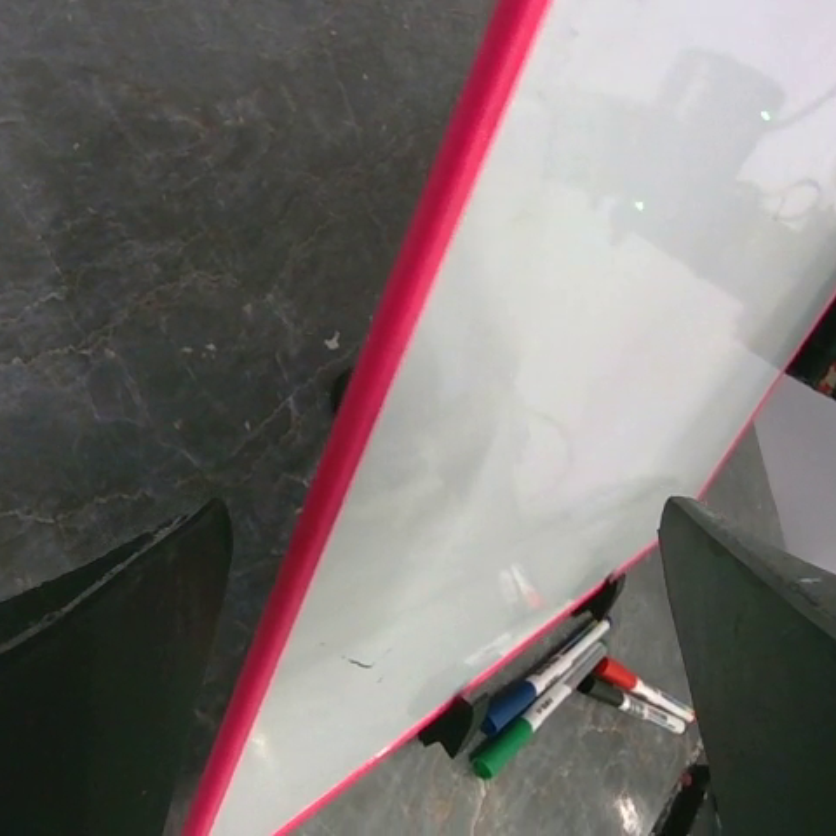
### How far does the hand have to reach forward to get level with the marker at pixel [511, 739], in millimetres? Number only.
33

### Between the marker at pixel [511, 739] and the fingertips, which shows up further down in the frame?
the marker at pixel [511, 739]

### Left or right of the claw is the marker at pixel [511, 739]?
right

